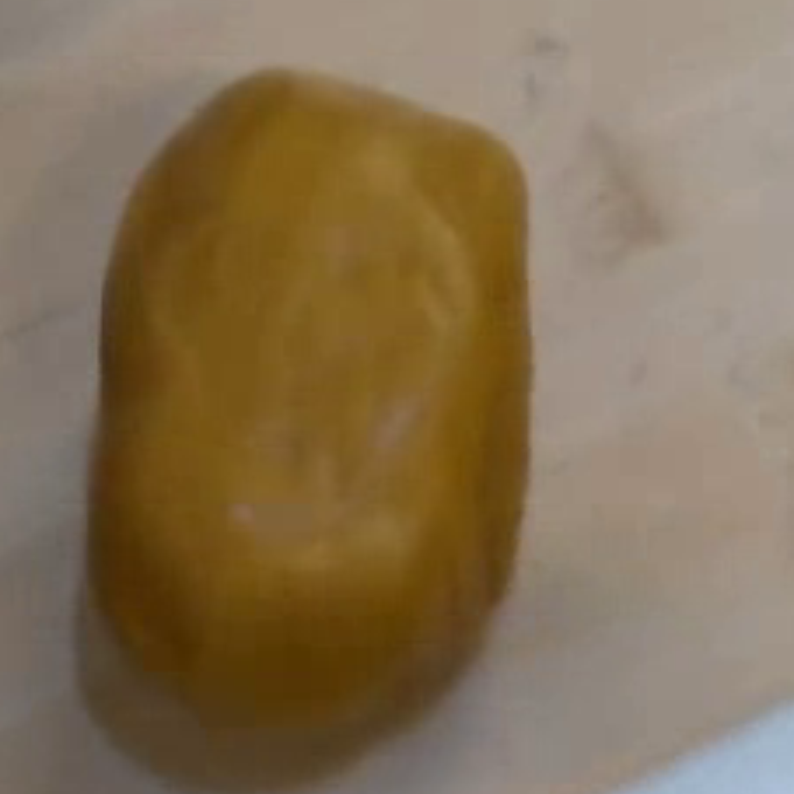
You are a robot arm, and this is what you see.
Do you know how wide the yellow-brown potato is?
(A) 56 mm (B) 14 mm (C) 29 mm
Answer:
A
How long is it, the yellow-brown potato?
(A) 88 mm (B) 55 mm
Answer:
A
